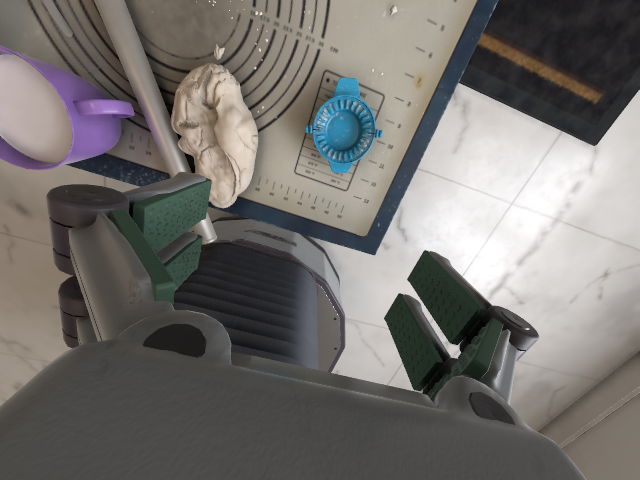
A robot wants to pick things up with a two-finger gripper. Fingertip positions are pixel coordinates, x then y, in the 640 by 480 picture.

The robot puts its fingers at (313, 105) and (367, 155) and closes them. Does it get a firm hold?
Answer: Yes

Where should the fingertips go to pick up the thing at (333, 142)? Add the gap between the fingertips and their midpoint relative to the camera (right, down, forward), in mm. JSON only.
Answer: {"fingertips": [[316, 157], [371, 103]], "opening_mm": 88, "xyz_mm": [28, -133, 291]}

